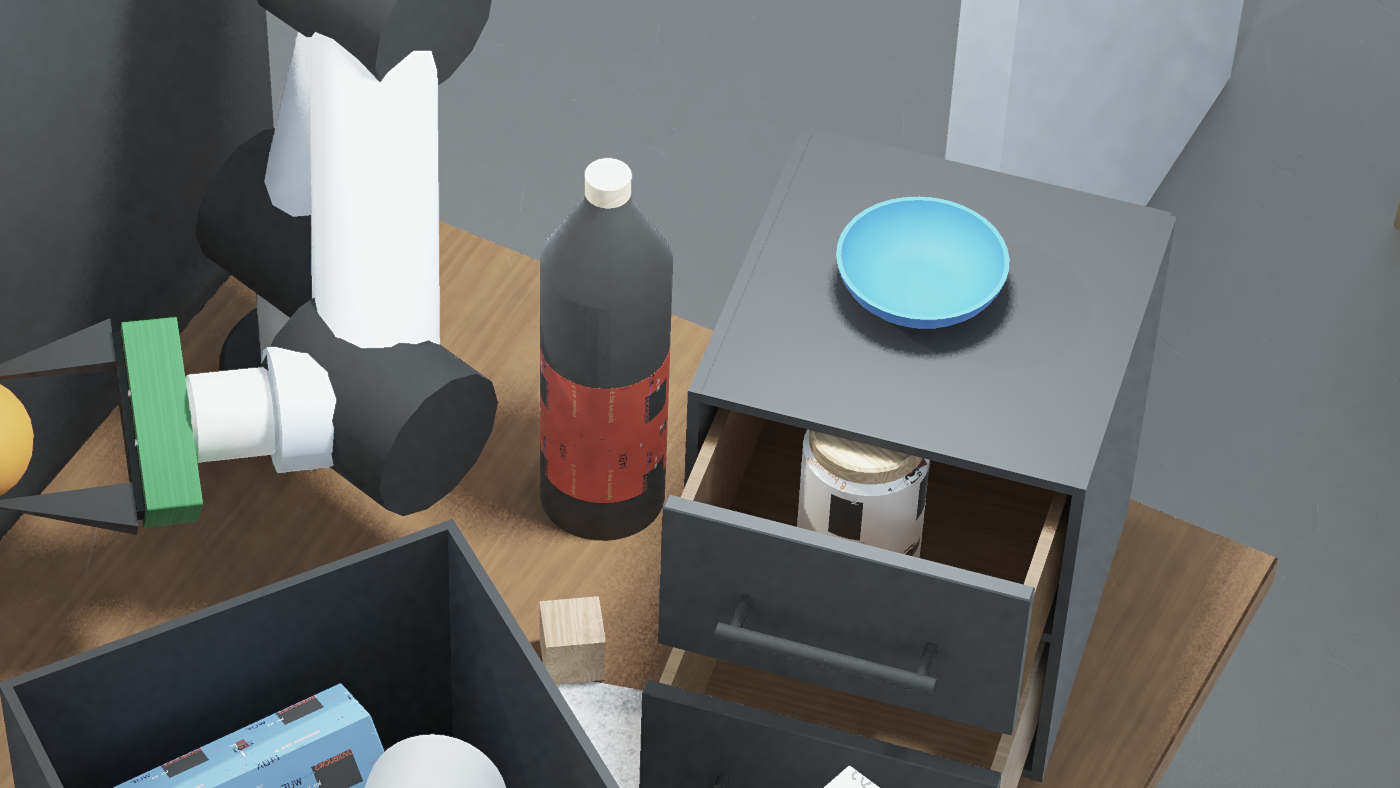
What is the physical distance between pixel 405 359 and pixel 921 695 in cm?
40.9

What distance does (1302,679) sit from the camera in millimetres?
3548

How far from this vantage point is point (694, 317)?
3.829 m

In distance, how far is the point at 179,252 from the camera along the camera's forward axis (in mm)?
2965

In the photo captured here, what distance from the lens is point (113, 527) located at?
2.592m

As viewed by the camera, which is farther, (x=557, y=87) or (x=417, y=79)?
(x=557, y=87)

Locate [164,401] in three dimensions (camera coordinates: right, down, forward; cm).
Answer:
(-34.8, 0.5, 260.1)

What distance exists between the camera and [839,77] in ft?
13.339

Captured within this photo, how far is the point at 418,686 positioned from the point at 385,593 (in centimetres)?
10.6

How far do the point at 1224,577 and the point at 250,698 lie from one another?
0.699 m

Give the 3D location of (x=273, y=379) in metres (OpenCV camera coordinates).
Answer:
(-0.278, -0.009, 2.612)

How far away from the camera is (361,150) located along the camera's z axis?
8.559 ft

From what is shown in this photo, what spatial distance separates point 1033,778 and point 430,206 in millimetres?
549

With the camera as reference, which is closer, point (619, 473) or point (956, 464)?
point (956, 464)

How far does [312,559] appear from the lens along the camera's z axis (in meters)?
2.761

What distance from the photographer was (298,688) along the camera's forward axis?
253.1cm

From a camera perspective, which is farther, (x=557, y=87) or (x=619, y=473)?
(x=557, y=87)

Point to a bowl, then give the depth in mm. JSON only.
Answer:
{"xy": [922, 261], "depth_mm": 2558}
